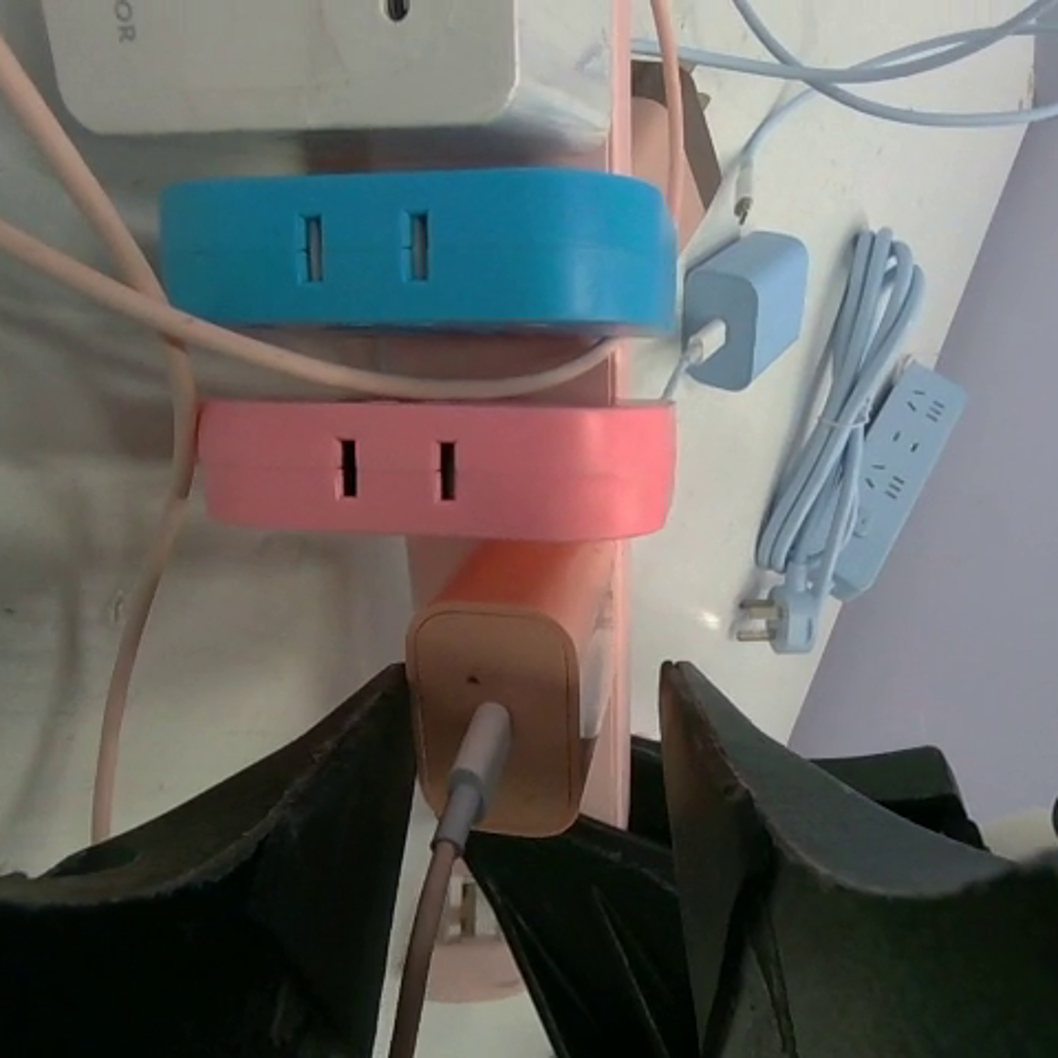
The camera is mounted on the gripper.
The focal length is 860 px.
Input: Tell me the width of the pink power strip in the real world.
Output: 1.7 centimeters.
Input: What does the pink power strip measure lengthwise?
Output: 6.4 centimeters.
